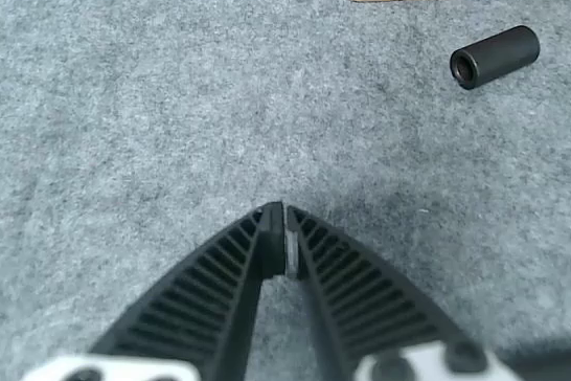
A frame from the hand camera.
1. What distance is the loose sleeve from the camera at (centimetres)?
19.8 cm.
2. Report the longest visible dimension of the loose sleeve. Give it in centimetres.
3.8 cm.
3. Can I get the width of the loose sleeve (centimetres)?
1.7 cm.
